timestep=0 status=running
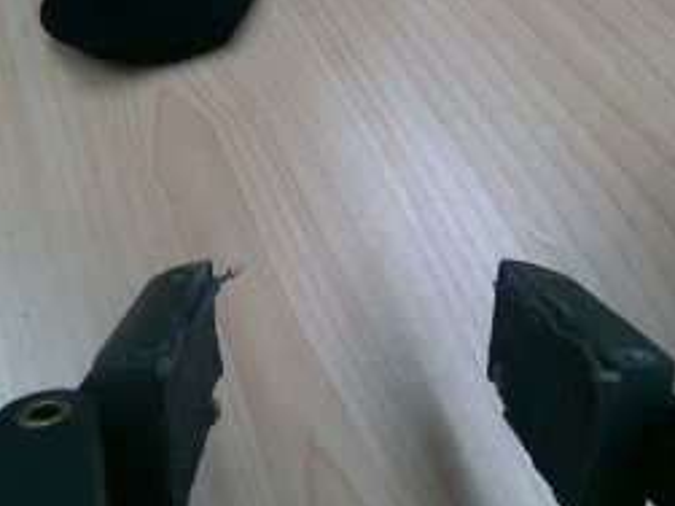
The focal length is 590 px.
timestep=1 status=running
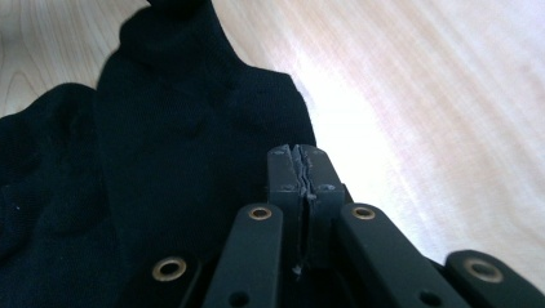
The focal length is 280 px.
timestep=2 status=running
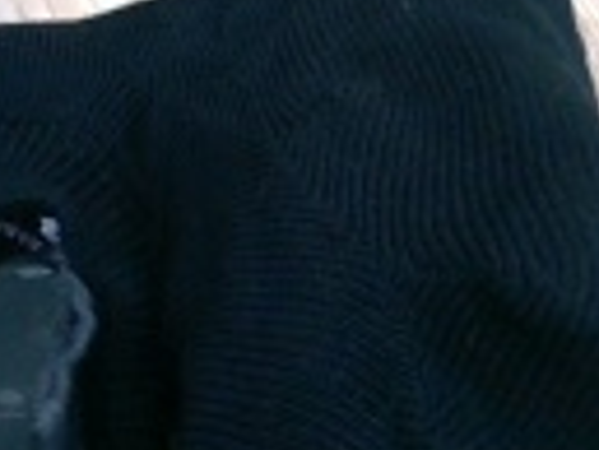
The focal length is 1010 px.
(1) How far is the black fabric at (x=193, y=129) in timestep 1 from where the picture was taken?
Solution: 11.6 cm
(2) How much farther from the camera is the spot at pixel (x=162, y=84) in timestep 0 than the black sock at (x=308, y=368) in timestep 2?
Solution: 12.7 cm
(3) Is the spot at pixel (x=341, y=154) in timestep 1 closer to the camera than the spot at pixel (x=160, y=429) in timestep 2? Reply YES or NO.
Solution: NO
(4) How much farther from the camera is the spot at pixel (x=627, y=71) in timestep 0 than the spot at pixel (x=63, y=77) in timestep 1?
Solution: 2.8 cm
